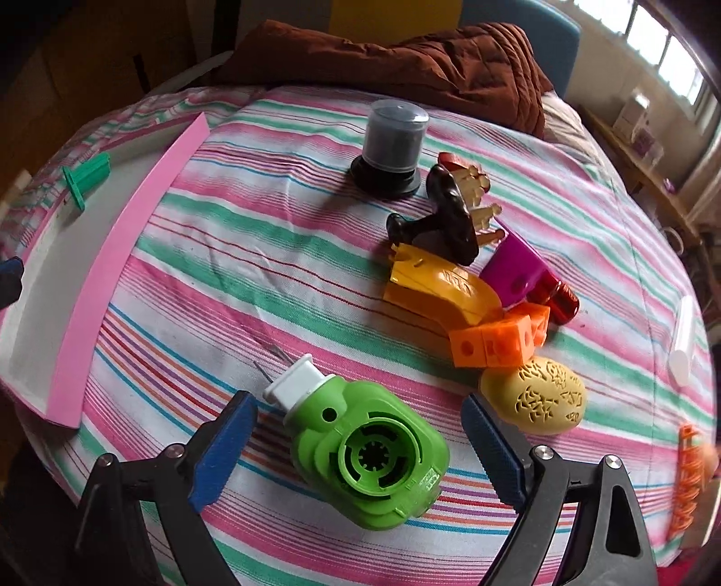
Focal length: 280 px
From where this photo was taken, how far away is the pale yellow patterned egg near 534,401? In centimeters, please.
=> Close to 11.0 cm.
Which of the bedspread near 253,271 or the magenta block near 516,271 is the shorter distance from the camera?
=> Pretty sure it's the magenta block.
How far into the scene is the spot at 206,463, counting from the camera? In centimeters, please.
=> Roughly 6.5 cm.
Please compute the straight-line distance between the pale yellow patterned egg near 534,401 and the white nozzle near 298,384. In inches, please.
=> I get 4.3 in.
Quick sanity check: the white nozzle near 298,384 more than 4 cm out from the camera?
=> Yes
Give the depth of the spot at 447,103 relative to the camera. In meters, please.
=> It's about 0.266 m away.
